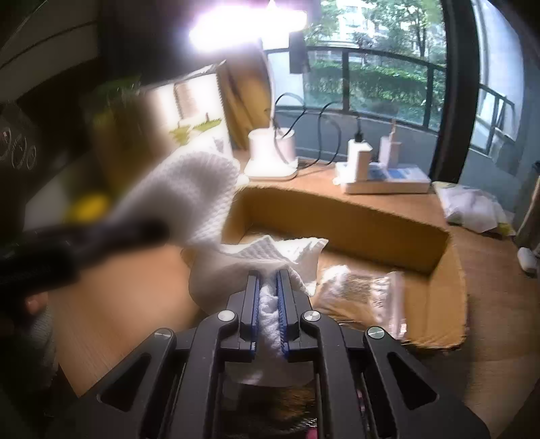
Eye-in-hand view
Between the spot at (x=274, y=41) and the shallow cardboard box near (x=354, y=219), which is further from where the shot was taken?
spot at (x=274, y=41)

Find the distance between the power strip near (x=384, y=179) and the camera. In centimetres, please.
31.7

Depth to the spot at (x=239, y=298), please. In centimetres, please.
9.6

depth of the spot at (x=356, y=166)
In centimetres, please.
30.4

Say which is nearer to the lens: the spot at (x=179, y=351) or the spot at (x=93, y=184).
spot at (x=179, y=351)

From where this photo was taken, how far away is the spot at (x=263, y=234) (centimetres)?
27.6

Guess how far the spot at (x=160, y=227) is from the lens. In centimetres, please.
12.0

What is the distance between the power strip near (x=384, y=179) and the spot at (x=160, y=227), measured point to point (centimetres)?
34.6

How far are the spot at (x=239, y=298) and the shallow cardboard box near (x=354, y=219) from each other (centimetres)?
16.4

